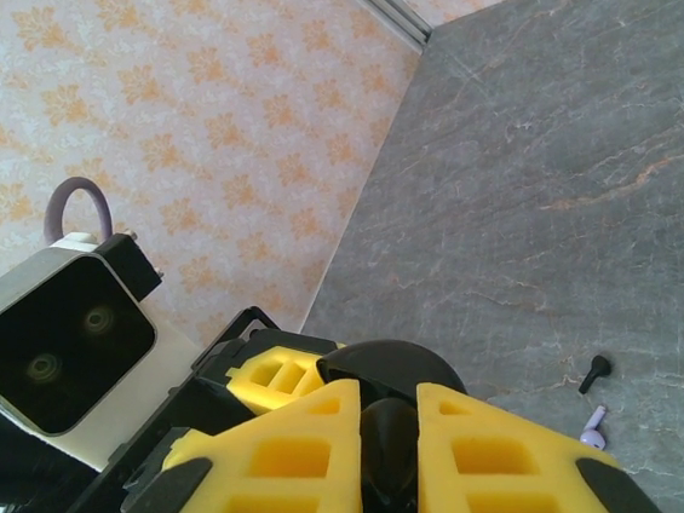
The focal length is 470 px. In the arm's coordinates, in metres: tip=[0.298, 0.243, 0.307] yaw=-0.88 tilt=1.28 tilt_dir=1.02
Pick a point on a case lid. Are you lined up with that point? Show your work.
Case lid: at (395, 359)
Going straight down, the gripper lands at: (407, 410)
Offset right in the image ≈ -0.006 m
Offset up in the image ≈ 0.013 m
Image right, in the arm's axes = (cos(yaw), sin(yaw)) = (cos(-0.88), sin(-0.88)) = (0.637, -0.771)
Image up, in the arm's axes = (-sin(yaw), cos(yaw)) = (0.771, 0.637)
Move = offset right * image right + offset up * image up = -0.006 * (0.637, -0.771) + 0.013 * (0.771, 0.637) = (0.006, 0.013) m
New position = tip + move = (0.298, 0.243) + (0.006, 0.013) = (0.304, 0.256) m
Length of the move = sqrt(0.006^2 + 0.013^2) = 0.014 m
Lined up (within 0.02 m)? 0.014 < 0.02, so yes
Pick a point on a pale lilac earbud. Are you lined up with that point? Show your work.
Pale lilac earbud: at (592, 427)
Going straight down, the gripper lands at: (407, 410)
Offset right in the image ≈ -0.096 m, ignoring height (the point only appears right of the landing spot because of the viewpoint)
Offset up in the image ≈ 0.070 m, ignoring height (the point only appears below the landing spot because of the viewpoint)
Image right, in the arm's axes = (cos(yaw), sin(yaw)) = (cos(-0.88), sin(-0.88)) = (0.637, -0.771)
Image up, in the arm's axes = (-sin(yaw), cos(yaw)) = (0.771, 0.637)
Move = offset right * image right + offset up * image up = -0.096 * (0.637, -0.771) + 0.070 * (0.771, 0.637) = (-0.007, 0.119) m
New position = tip + move = (0.298, 0.243) + (-0.007, 0.119) = (0.291, 0.362) m
Length of the move = sqrt((-0.007)^2 + 0.119^2) = 0.119 m
Lined up (within 0.02 m)? 0.119 >= 0.02, so no
